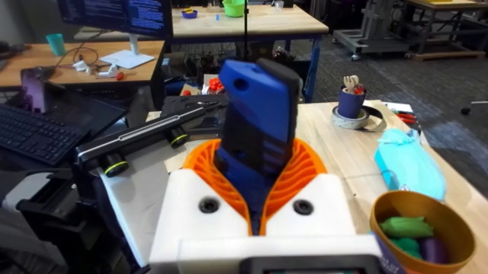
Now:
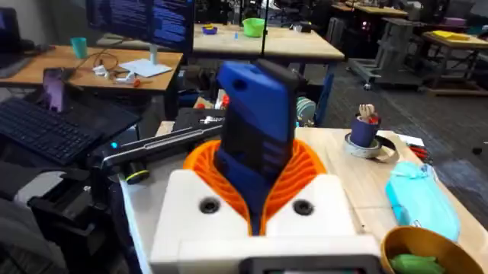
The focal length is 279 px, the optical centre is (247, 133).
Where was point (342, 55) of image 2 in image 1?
[327, 28]
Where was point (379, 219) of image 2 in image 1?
[369, 186]
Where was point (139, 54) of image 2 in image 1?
[119, 45]
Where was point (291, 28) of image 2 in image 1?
[273, 4]
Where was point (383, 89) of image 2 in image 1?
[371, 58]
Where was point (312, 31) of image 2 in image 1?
[294, 6]
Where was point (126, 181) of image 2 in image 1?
[106, 174]
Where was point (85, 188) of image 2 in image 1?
[72, 186]
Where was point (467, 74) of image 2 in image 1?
[452, 35]
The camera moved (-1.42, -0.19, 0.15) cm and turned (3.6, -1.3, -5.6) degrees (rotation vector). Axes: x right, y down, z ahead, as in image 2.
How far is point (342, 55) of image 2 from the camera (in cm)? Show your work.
Match in image 1: (327, 28)
Lens distortion: small
With the camera's turn undone = (327, 28) rotated by (-3.6, 1.3, 5.6) degrees = (341, 55)
Shift in x = 341 - 342 = -1 px, too small to triangulate
Depth ≈ 205.3 cm
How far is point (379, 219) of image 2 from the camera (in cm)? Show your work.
Match in image 1: (369, 186)
Lens distortion: small
With the camera's turn undone = (369, 186) rotated by (-3.6, 1.3, 5.6) degrees = (372, 217)
Shift in x = 372 - 379 = -7 px, too small to triangulate
Depth ≈ 60.9 cm
